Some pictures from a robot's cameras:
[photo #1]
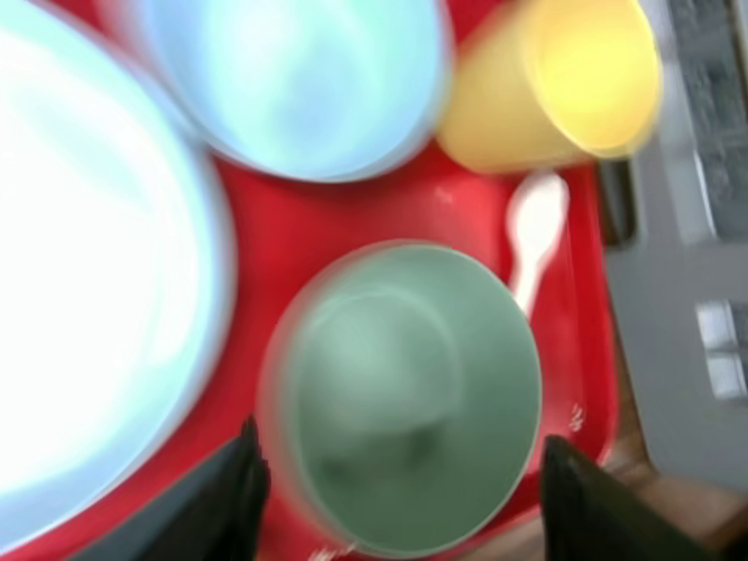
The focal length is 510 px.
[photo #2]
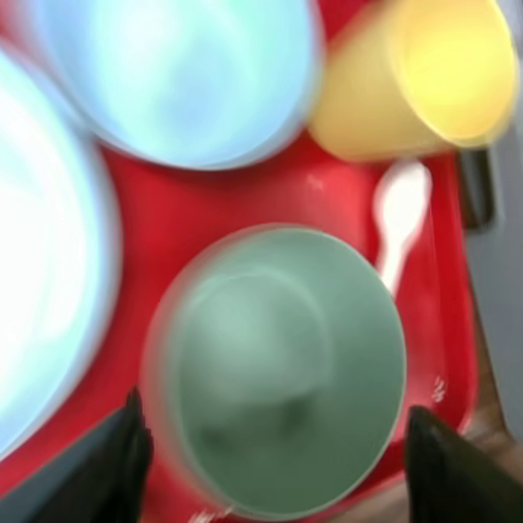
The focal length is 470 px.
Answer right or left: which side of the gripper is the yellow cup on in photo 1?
Right
